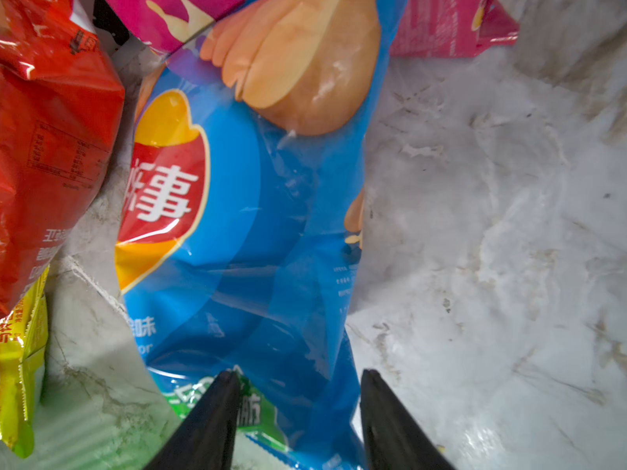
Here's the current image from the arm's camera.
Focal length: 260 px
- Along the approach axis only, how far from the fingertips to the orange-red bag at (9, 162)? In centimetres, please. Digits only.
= 7.4
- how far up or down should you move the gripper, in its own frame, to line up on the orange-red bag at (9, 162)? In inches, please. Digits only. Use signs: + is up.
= 2.3
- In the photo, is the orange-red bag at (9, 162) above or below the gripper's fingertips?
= above
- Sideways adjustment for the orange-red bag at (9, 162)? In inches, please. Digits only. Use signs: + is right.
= -6.0
